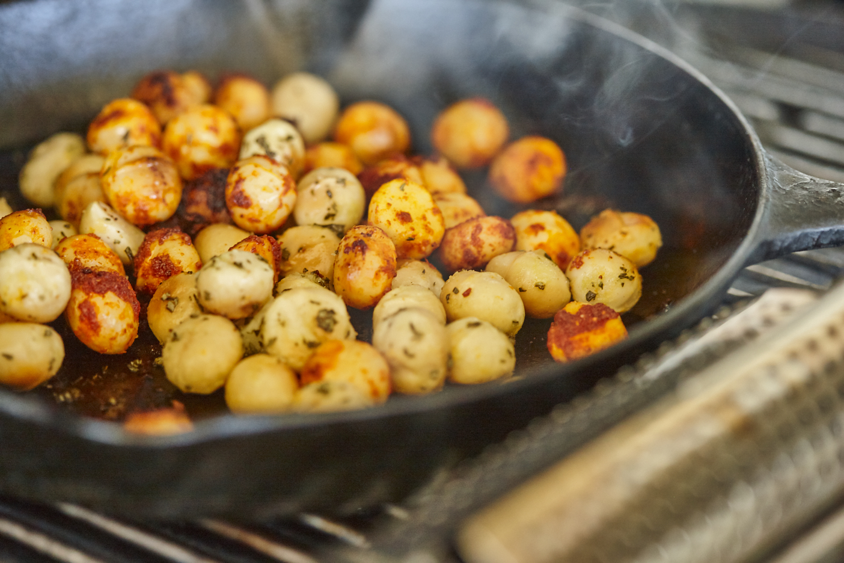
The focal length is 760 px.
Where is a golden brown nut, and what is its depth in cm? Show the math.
Location: (349, 367)
Edges: (308, 358), (389, 377)
Span in the image = sqrt((389 - 308)^2 + (377 - 358)^2) = 83 px
Physical span: about 1.9 cm
Distance = focal length * physical span / span in the image = 760 * 1.9 / 83 = 17.4 cm
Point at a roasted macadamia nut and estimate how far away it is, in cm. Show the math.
Location: (304, 324)
Edges: (261, 341), (345, 307)
Span in the image = sqrt((345 - 261)^2 + (341 - 307)^2) = 91 px
Physical span: about 2.2 cm
Distance = focal length * physical span / span in the image = 760 * 2.2 / 91 = 18.4 cm
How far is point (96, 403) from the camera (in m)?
0.190
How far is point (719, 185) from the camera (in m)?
0.222
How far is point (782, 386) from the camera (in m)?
0.152
